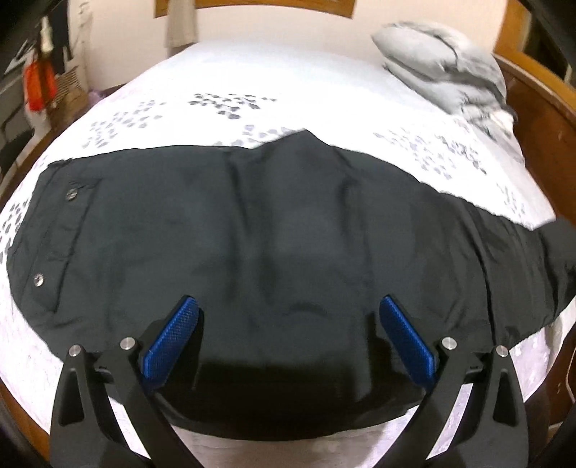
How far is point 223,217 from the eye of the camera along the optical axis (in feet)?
0.502

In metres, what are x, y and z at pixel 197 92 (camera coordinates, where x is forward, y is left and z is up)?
(0.394, 0.210, 0.329)

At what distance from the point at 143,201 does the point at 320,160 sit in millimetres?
152

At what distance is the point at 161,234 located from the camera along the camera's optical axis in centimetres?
13.8

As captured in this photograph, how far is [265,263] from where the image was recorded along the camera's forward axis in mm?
144

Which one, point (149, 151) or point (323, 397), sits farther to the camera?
point (149, 151)

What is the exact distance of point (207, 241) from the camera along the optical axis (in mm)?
144

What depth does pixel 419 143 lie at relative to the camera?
0.385m

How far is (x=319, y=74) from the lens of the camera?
0.608 metres

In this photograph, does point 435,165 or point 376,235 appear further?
point 435,165

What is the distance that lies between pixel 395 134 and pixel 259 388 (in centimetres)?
47.4

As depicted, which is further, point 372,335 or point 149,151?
point 149,151

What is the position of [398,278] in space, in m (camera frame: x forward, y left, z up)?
(0.141, -0.076, -0.029)

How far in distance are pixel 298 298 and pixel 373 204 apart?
0.098 meters

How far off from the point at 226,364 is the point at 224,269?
0.201 feet

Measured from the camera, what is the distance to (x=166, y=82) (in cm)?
44.6

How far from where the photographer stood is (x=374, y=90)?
0.601 m

